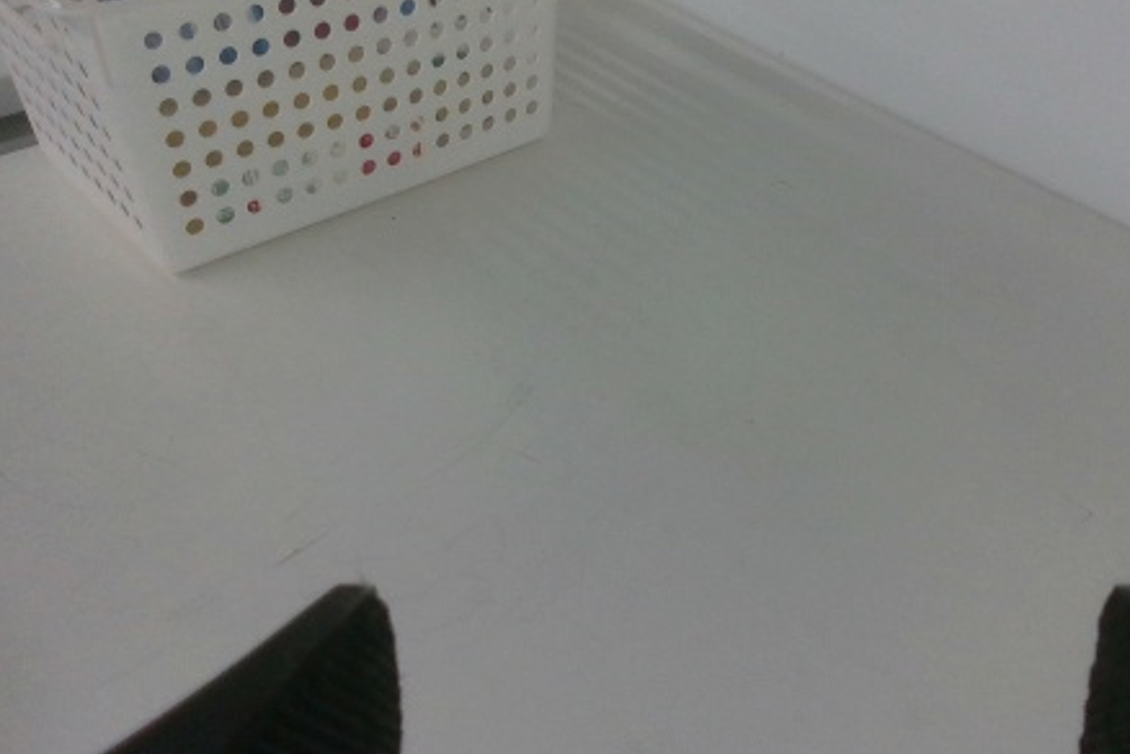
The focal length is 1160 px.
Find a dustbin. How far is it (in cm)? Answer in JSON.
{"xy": [277, 81], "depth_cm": 55.1}
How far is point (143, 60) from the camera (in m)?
0.497
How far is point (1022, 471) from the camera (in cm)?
50.6
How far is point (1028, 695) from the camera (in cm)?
41.8
